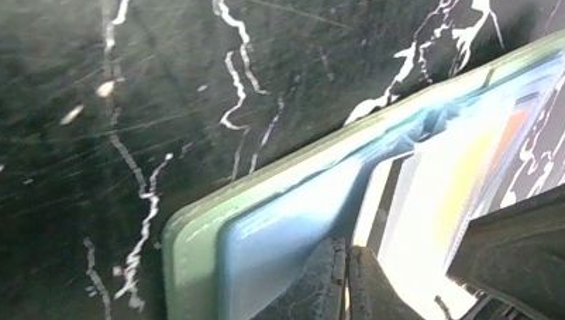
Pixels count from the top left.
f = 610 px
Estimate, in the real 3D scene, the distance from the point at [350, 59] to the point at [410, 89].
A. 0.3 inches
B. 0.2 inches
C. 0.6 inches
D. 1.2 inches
D. 1.2 inches
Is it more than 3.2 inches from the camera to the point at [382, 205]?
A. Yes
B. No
A. Yes
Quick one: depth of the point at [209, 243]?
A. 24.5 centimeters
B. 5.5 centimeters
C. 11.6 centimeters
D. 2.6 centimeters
C. 11.6 centimeters
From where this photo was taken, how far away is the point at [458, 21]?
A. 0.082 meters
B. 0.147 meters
B. 0.147 meters
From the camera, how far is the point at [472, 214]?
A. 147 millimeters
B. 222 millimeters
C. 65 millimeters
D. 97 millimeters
B. 222 millimeters
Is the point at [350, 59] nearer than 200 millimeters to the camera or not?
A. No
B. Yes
B. Yes
